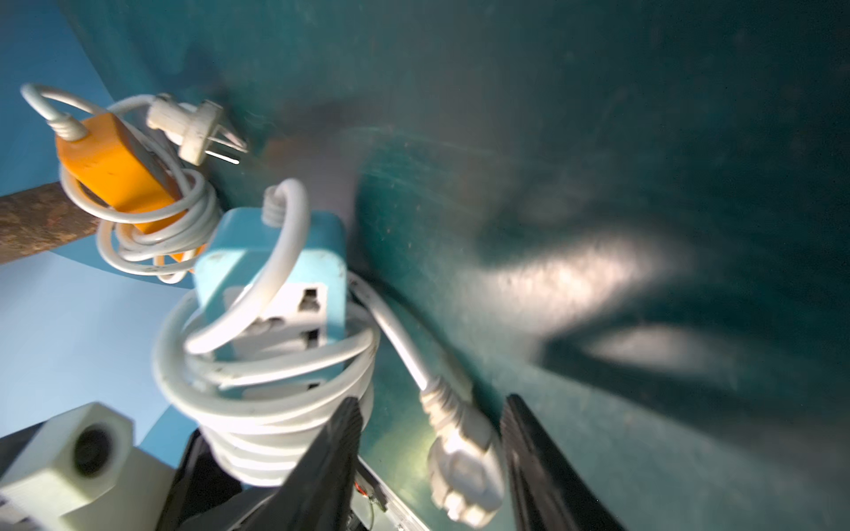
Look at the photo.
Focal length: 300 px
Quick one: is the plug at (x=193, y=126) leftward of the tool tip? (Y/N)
Y.
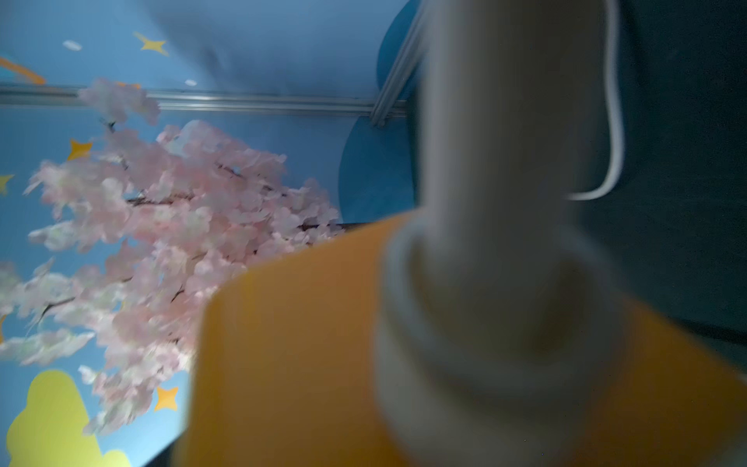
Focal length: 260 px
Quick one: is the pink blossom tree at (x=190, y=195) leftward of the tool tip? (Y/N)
Y.
